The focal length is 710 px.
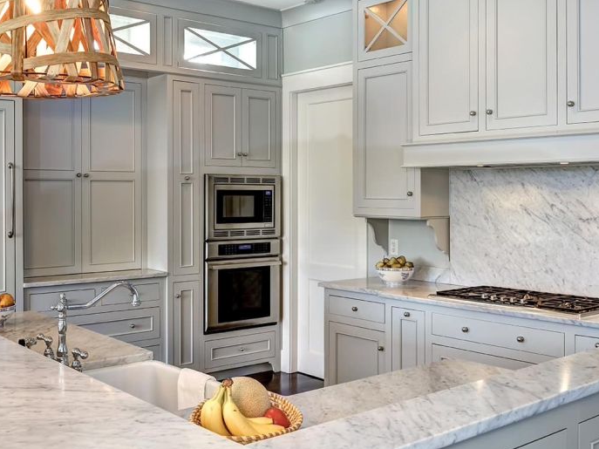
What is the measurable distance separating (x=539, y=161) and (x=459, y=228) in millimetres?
893

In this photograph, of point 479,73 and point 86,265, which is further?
point 86,265

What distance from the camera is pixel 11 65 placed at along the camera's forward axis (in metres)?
1.30

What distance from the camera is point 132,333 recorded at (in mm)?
4661

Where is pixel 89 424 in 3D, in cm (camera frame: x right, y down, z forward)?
(-34, 32, 113)

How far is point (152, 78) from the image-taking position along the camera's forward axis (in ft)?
16.4

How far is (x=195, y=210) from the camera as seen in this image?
16.4 feet

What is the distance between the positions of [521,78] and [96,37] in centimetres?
266

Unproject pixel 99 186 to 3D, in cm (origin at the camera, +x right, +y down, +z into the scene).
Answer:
(-139, -27, 487)

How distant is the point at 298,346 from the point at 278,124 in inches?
67.9

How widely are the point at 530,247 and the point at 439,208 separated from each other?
59cm

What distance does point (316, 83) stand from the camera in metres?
5.20

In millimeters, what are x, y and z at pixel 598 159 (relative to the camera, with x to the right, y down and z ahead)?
(1357, -292, 3271)

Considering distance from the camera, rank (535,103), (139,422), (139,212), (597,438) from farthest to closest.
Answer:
1. (139,212)
2. (535,103)
3. (597,438)
4. (139,422)

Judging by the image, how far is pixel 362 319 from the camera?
4.23m

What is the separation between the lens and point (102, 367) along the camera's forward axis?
8.02 ft

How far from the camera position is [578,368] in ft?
5.68

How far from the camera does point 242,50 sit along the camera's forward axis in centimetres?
528

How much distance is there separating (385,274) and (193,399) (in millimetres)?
2181

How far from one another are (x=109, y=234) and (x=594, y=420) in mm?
3833

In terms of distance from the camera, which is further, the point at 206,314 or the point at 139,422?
the point at 206,314

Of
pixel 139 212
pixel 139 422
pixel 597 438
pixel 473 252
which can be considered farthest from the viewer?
pixel 139 212
